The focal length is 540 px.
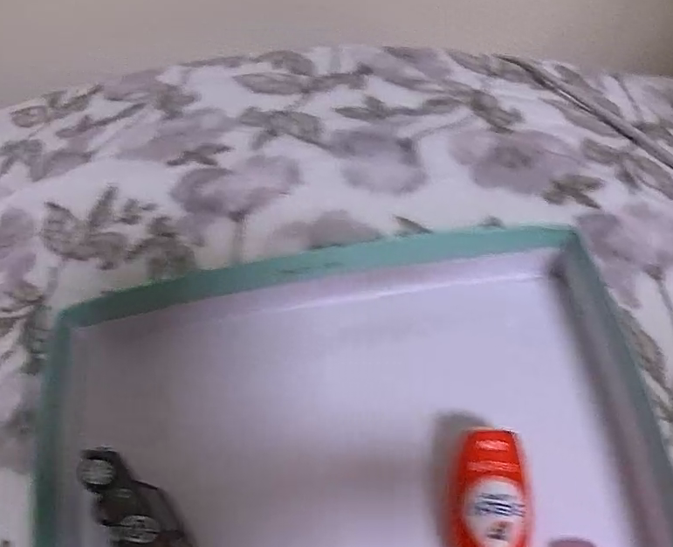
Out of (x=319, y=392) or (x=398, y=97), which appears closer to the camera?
(x=319, y=392)

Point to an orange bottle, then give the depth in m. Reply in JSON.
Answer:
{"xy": [490, 521], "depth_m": 0.153}

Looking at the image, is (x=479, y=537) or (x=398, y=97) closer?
(x=479, y=537)

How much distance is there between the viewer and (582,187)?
0.901 feet

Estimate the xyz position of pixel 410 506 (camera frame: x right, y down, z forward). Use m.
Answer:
(0.026, 0.083, 0.179)

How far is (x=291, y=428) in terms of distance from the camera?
20.2 centimetres

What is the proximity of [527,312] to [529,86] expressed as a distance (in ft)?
0.633

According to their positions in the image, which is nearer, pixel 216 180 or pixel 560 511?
pixel 560 511

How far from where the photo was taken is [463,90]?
0.336 m

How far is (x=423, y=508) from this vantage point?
17.8cm

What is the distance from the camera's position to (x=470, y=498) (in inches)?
6.31

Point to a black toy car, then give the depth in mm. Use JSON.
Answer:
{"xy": [145, 512], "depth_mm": 159}

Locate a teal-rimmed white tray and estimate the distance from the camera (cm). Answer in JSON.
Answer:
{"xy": [333, 263], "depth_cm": 22.4}

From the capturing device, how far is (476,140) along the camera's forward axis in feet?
0.990

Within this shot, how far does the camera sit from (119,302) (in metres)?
0.221

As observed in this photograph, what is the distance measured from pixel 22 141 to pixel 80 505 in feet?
1.025

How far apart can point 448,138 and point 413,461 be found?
0.193 meters

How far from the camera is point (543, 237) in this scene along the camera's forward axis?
22.2 cm

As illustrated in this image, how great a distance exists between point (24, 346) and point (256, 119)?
191 mm

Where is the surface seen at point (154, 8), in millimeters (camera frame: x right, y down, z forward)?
(-142, -218, 375)
